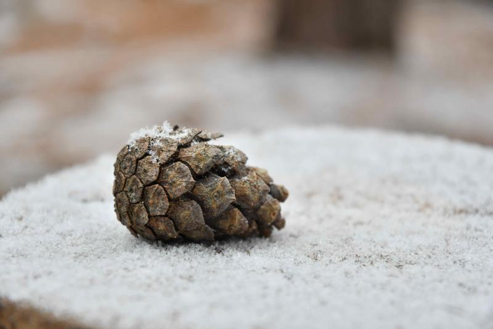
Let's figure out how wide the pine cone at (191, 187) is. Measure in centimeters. 3.0 cm
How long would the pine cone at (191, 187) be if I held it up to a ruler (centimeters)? 4.6 cm
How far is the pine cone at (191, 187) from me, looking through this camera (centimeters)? 21.1 cm
